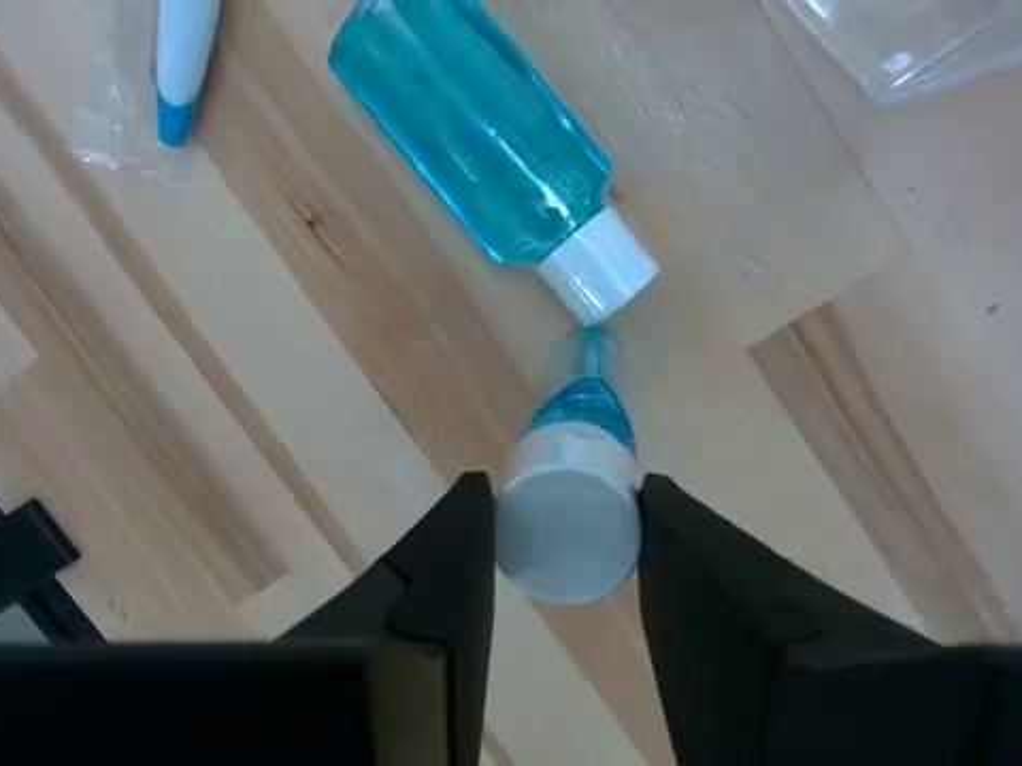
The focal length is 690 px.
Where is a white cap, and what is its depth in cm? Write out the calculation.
Location: (599, 267)
Endpoints: (562, 300), (635, 238)
Size in pixels = sqrt((635 - 562)^2 + (300 - 238)^2) = 96 px
Actual size ≈ 2.2 cm
Distance from the camera = focal length * actual size / size in pixels = 690 * 2.2 / 96 = 15.8 cm
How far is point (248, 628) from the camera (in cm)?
22.5
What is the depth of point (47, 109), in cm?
19.2
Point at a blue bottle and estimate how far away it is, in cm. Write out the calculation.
Location: (439, 75)
Endpoints: (440, 196), (556, 99)
Size in pixels = sqrt((556 - 440)^2 + (196 - 99)^2) = 151 px
Actual size ≈ 3.4 cm
Distance from the camera = focal length * actual size / size in pixels = 690 * 3.4 / 151 = 15.5 cm
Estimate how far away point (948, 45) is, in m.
0.15
